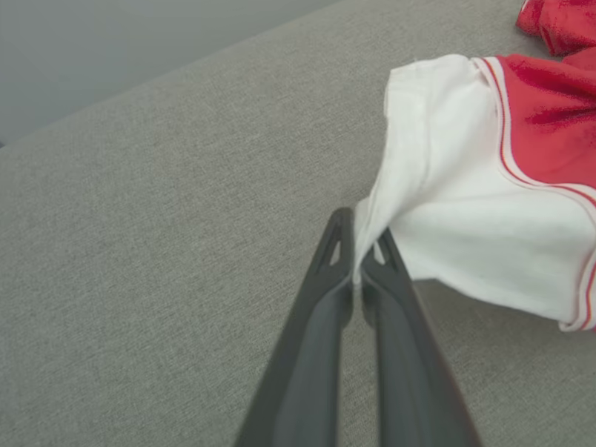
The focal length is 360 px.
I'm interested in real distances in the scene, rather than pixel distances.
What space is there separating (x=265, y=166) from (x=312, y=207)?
0.05m

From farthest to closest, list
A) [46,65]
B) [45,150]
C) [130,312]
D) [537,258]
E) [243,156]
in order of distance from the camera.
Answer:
[46,65], [45,150], [243,156], [130,312], [537,258]

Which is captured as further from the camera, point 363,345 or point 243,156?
point 243,156

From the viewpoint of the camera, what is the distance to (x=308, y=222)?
0.799 feet

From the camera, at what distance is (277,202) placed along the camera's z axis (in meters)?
0.26

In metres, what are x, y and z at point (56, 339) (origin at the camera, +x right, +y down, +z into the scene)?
(-0.149, 0.072, 0.245)

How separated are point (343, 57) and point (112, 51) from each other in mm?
385

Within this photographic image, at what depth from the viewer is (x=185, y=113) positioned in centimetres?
31.6

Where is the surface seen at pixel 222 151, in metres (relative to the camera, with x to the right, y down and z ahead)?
(-0.058, -0.057, 0.285)

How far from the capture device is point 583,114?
217mm

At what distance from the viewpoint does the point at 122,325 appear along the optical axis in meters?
0.24

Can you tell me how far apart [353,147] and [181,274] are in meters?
0.15

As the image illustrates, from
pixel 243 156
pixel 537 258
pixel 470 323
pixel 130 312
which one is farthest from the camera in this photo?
pixel 243 156

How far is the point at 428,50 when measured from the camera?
11.76 inches

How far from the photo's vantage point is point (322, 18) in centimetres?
36.5

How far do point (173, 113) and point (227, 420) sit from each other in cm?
24.2

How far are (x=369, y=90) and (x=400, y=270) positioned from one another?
0.791 ft

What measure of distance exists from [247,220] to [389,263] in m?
0.18

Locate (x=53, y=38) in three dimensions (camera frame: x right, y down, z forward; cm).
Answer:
(-32.3, -24.5, 48.7)

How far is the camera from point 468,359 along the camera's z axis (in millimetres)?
196

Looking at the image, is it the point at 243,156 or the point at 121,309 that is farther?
the point at 243,156

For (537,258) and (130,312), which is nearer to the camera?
(537,258)

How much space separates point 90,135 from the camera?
331 millimetres
